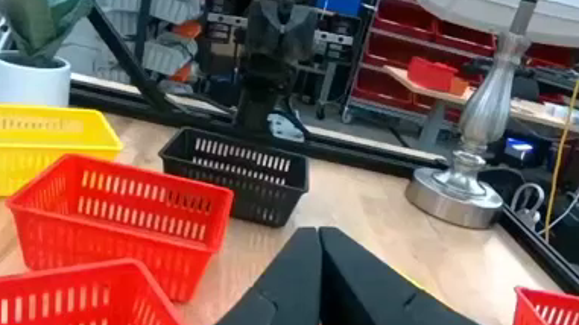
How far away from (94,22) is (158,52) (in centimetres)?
216.4

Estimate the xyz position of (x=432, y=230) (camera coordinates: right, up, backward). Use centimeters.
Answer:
(17.6, -8.4, -61.9)

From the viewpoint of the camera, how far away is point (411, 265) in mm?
518

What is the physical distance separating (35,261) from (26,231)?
0.091 ft

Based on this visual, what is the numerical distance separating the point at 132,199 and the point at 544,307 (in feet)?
1.168

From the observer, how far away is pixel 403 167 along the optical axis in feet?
2.561

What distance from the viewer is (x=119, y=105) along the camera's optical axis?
2.380 ft

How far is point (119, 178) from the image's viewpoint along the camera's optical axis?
1.409ft

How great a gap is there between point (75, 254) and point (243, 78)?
424mm

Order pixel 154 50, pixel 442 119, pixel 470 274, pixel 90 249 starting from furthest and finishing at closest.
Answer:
pixel 442 119
pixel 154 50
pixel 470 274
pixel 90 249

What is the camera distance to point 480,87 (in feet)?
2.136

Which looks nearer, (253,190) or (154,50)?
(253,190)

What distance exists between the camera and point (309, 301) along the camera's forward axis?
7.0 centimetres

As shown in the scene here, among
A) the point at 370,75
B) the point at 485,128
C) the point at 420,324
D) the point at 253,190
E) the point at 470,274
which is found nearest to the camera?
the point at 420,324

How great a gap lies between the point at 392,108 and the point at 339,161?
12.712ft

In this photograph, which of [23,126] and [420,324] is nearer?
[420,324]

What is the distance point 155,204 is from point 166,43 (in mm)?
2551

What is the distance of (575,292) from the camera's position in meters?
0.529

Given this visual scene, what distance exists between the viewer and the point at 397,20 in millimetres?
4287

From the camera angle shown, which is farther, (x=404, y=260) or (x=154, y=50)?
(x=154, y=50)

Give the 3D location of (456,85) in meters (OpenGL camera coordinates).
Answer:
(0.869, 0.400, -2.617)

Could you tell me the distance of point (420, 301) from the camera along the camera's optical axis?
71mm

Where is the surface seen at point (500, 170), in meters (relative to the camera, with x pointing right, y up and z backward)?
(0.328, -0.013, -0.784)
